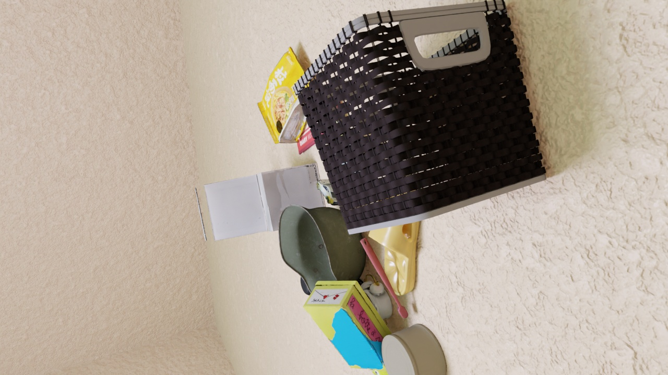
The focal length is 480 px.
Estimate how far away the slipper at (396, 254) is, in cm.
97.3
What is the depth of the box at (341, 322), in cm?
106.3
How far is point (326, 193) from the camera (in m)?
1.21
